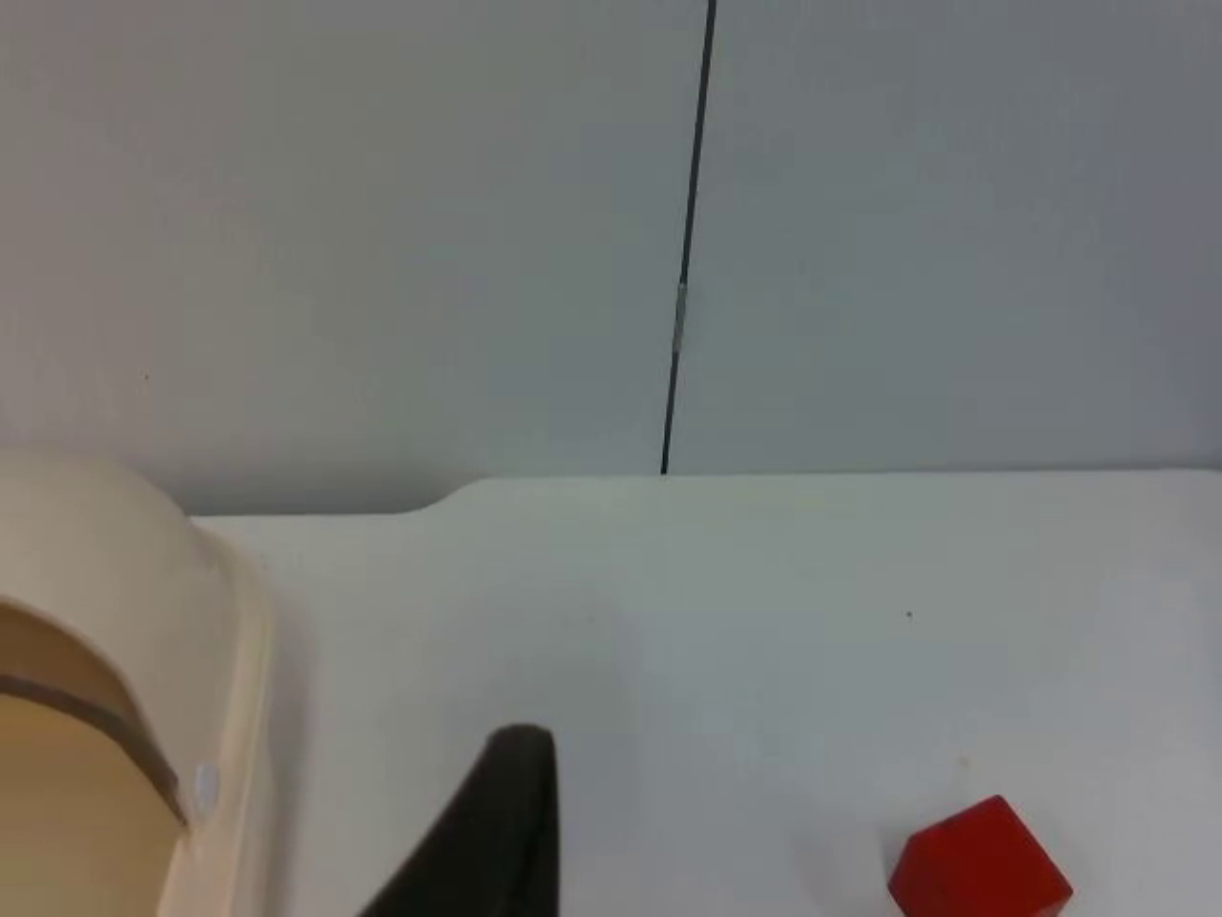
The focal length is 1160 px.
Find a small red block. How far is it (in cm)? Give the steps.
Position in the image: (978, 866)
Edge pixels: (900, 855), (1049, 855)
Size in pixels = 1049 - 900 = 149 px
Actual size ≈ 6.0 cm
Distance from the camera = focal length * actual size / size in pixels = 1160 * 6.0 / 149 = 46.7 cm
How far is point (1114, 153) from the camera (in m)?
0.558
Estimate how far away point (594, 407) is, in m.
0.668
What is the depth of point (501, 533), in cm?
67.3
